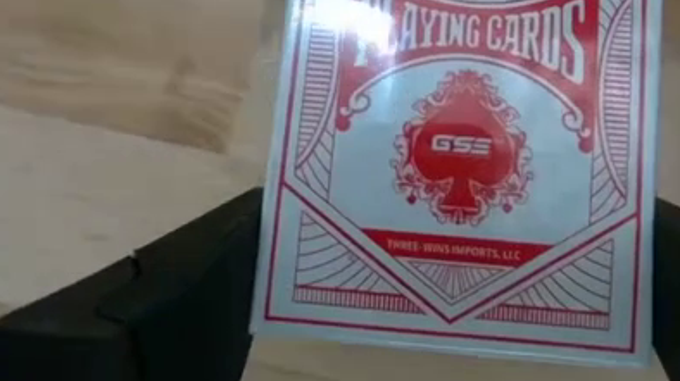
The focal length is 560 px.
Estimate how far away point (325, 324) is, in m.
0.09
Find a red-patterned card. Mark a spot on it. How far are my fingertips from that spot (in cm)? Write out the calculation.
Where the fingertips would meet: at (453, 212), depth ≈ 10.9 cm
Red-patterned card: at (458, 216), depth ≈ 9.6 cm
Ahead = object depth - fingertip depth = 9.6 - 10.9 = -1.3 cm
Right of the fingertips ≈ 0.0 cm
Down from the fingertips ≈ -0.2 cm
Total distance = √(ahead² + right² + down²) = √((-1.3)² + 0.0² + (-0.2)²) = 1.3 cm
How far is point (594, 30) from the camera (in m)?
0.10
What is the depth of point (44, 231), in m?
0.13
